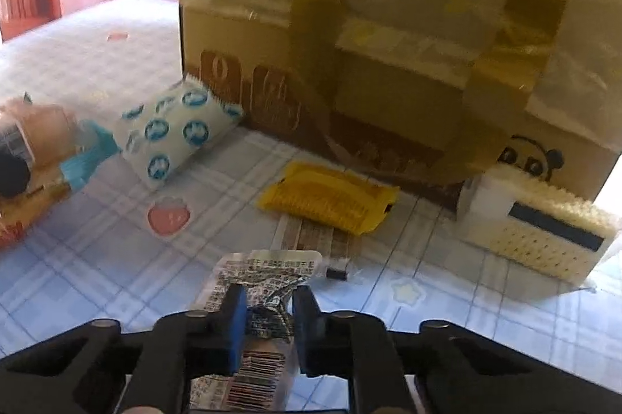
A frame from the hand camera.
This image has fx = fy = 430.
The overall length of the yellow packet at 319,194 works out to 2.6in.
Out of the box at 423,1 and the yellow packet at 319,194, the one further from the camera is the yellow packet.
